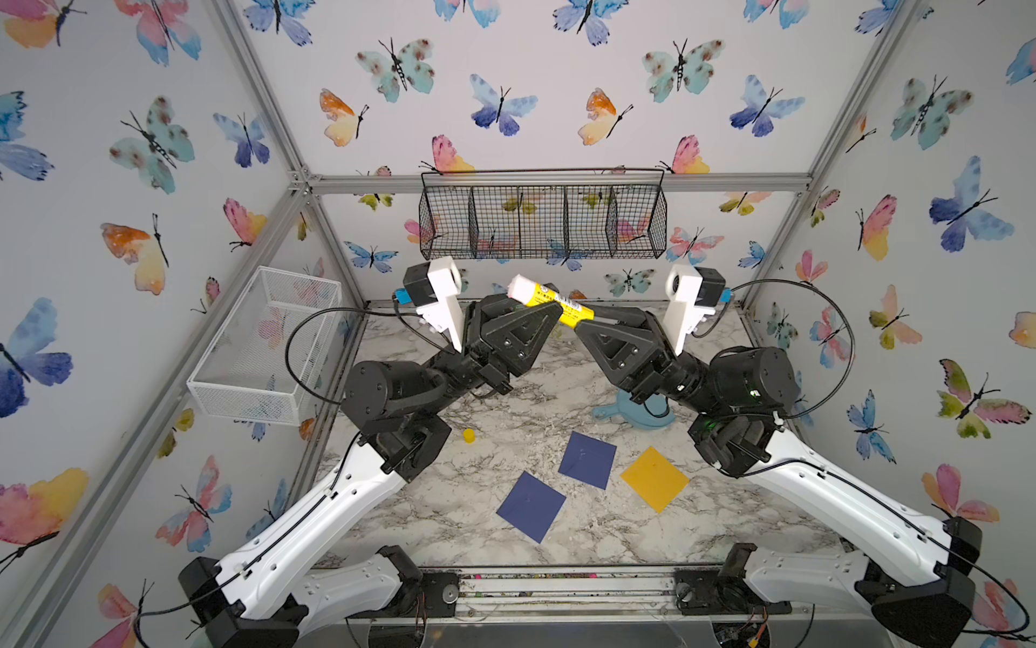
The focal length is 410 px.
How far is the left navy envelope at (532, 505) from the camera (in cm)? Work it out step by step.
Endpoints: (517, 527), (547, 483)
True size ~ 10.8 cm
Apparent size = sqrt((547 - 517)**2 + (527 - 483)**2) = 53 px
Depth = focal length * true size / apparent size = 410 * 10.8 / 53 = 83.5 cm
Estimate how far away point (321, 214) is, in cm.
101.1
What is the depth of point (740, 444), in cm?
45.9
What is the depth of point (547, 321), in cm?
40.5
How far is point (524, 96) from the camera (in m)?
0.84
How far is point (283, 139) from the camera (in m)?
0.86
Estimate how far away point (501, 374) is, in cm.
40.2
